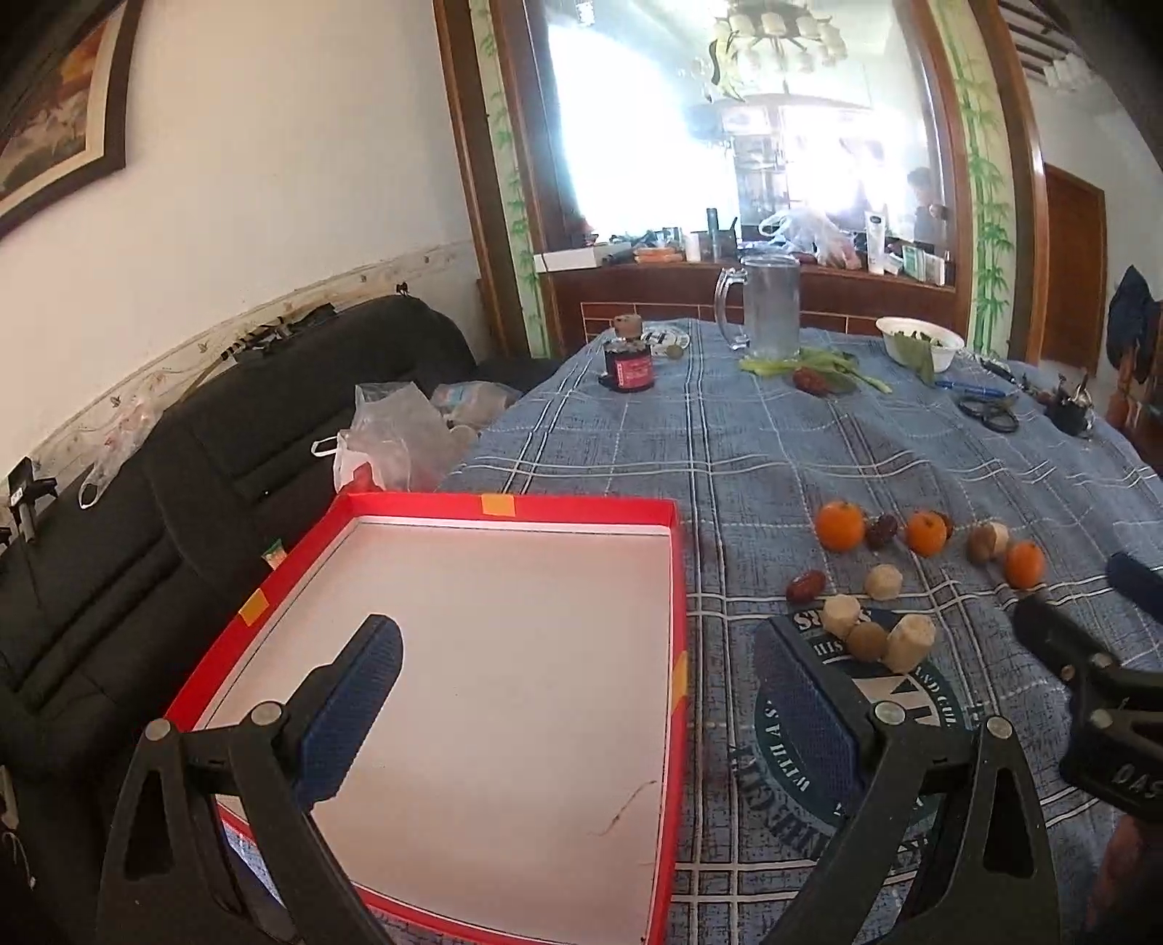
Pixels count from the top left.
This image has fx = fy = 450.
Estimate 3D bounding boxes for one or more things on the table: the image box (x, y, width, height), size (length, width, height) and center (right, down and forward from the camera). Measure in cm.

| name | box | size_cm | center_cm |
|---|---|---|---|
| beige cylindrical food piece | [882, 614, 54, 61] | [3.0, 2.0, 2.2] | [17.2, 8.9, 17.7] |

